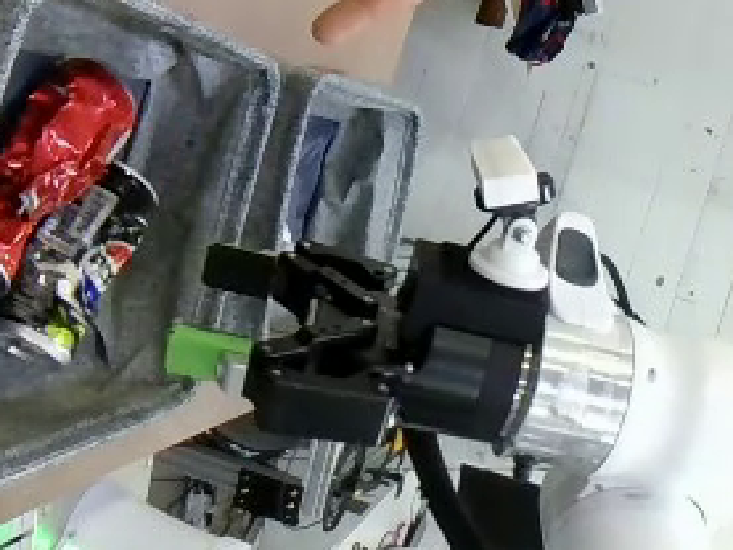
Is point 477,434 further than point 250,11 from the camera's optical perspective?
No

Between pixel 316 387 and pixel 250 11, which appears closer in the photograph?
pixel 316 387

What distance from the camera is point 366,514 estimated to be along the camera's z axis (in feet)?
7.347

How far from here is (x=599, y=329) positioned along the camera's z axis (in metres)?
0.462

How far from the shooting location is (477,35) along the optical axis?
3.760 metres

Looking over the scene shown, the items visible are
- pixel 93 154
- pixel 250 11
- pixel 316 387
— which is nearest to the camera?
pixel 316 387

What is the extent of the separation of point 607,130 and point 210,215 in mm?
3246

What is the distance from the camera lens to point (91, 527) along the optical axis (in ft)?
2.982

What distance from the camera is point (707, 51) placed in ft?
11.578

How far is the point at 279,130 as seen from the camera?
2.224ft

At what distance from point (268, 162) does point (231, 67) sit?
4.33 inches

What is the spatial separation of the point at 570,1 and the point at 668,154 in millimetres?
1105

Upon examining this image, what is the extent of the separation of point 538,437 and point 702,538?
10.7 cm

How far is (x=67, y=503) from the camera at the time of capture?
0.907 meters

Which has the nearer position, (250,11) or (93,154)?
(93,154)

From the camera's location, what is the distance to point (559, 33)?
2782 millimetres

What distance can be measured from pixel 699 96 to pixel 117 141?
3.423 metres

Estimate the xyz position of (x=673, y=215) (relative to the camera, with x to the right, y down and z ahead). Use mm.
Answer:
(1178, -244, 3594)

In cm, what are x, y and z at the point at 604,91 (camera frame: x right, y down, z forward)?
(90.7, -73.1, 363.9)

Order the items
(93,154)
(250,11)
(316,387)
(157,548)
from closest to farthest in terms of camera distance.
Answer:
1. (316,387)
2. (93,154)
3. (250,11)
4. (157,548)

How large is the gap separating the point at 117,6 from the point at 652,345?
1.002 feet

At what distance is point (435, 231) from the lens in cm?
379.3

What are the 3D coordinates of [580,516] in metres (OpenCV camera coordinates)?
(0.111, 0.128, 0.487)
